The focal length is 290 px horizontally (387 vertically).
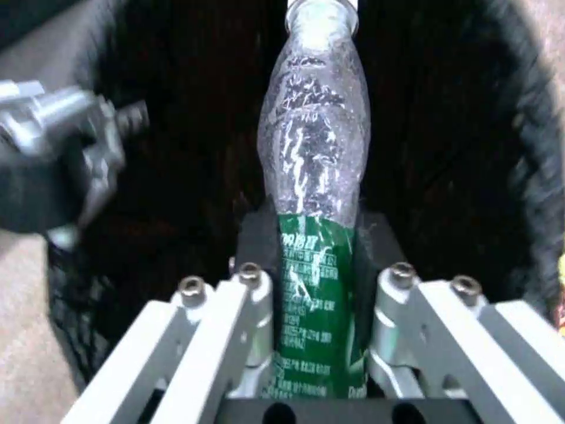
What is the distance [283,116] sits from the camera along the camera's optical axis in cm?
12.3

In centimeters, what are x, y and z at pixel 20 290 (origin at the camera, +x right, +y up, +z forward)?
(-44.9, -9.9, 48.8)

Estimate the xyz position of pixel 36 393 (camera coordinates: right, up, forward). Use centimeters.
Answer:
(-36.5, -19.9, 42.2)

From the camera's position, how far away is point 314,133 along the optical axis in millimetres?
115

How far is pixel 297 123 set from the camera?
11.8cm

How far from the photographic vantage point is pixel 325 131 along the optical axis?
0.115 metres

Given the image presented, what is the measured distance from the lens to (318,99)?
0.119 m

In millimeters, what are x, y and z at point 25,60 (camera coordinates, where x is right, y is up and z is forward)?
(-433, 192, 480)

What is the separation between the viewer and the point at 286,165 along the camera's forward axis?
11.6cm

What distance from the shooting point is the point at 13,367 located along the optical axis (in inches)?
17.32

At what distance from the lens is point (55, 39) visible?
0.486 meters

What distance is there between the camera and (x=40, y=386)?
0.425 metres
